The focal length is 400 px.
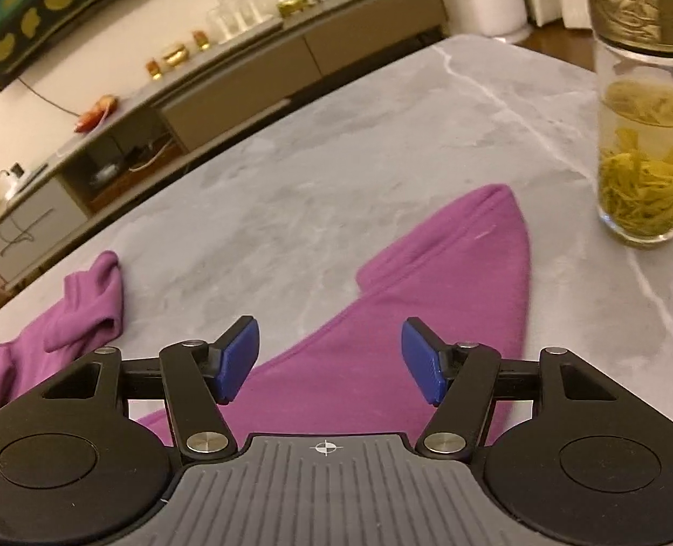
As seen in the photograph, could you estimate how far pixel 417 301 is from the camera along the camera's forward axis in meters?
0.248

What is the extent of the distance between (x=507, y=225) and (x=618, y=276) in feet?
0.280

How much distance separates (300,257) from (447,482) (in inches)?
10.89

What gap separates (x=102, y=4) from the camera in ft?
3.741

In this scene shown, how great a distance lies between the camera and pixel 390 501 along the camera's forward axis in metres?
0.052

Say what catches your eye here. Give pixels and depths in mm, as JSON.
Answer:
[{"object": "purple garment", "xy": [430, 284], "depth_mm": 253}, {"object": "grey marble table", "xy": [322, 154], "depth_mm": 416}, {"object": "long low cabinet", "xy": [268, 74], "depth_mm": 1325}]

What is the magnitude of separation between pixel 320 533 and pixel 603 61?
22.1 centimetres

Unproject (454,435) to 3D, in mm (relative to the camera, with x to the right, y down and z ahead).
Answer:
(20, 28, 64)

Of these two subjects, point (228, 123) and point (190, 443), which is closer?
point (190, 443)

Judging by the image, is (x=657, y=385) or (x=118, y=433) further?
(x=657, y=385)

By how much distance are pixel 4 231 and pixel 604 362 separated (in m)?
1.977

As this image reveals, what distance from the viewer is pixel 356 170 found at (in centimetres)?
37.4

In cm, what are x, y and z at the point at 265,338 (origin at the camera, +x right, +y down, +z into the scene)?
(-5.0, 4.7, 28.1)

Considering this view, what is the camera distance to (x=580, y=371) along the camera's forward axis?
80mm

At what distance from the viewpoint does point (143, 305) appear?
363mm

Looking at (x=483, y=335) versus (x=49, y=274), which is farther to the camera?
(x=49, y=274)

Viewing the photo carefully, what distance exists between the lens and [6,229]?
132.2 cm

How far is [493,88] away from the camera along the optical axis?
38.5cm
